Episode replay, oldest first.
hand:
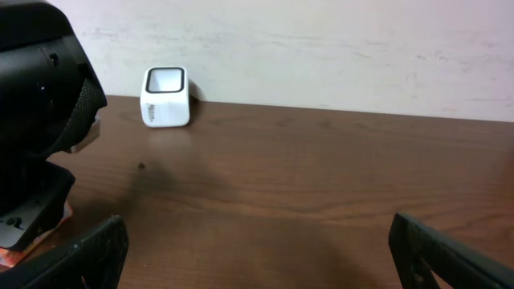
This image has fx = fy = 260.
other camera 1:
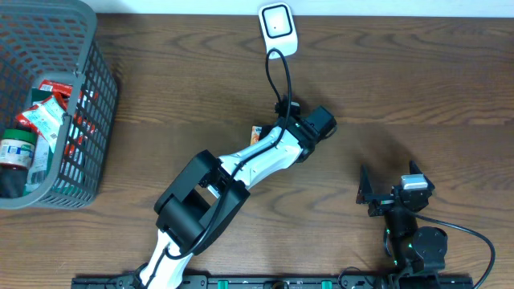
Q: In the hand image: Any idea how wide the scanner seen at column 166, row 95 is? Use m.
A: 0.088 m.
